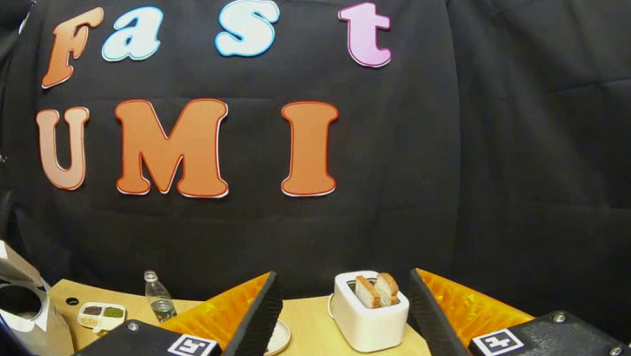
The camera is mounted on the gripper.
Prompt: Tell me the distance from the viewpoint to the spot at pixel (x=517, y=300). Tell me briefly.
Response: I'd estimate 63.6 cm.

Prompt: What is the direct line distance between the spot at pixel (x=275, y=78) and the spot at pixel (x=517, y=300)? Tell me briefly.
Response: approx 109.5 cm

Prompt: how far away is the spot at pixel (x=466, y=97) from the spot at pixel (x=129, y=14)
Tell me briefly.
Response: About 129.2 cm apart.

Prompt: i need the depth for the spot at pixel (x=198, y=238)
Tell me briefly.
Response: Somewhere near 77.6 cm.

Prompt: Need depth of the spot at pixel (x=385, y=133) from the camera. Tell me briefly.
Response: About 85.7 cm.

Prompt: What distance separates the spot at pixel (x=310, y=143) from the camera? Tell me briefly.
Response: I'd estimate 80.4 cm.

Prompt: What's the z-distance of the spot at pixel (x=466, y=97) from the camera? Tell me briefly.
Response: The camera is 91.9 cm from the spot at pixel (x=466, y=97).

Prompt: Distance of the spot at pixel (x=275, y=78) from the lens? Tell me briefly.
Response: Looks like 76.2 cm.

